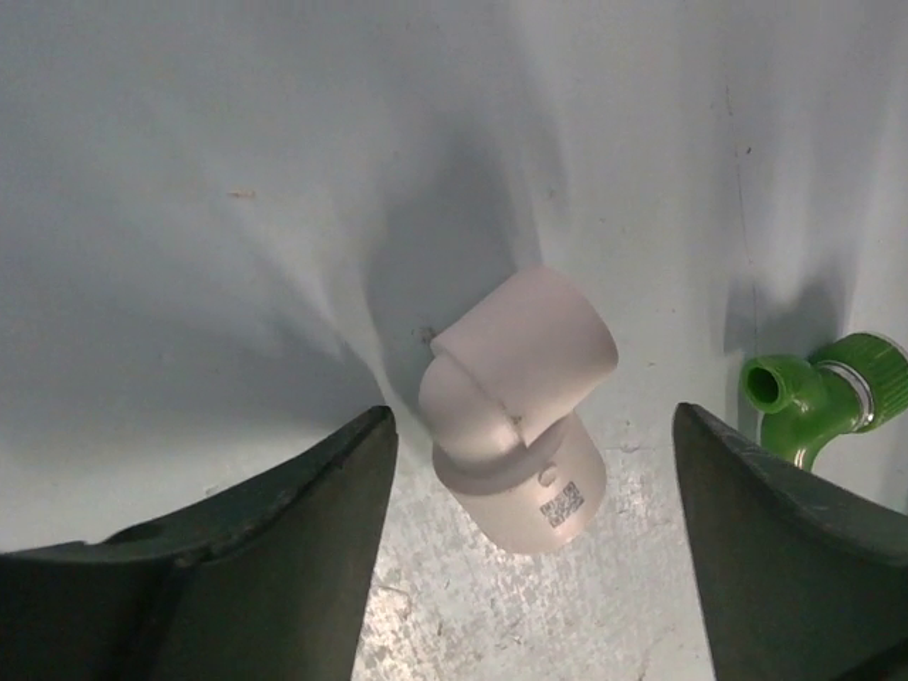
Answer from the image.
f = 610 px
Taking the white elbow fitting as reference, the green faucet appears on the right side in the photo.
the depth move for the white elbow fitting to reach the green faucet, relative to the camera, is farther
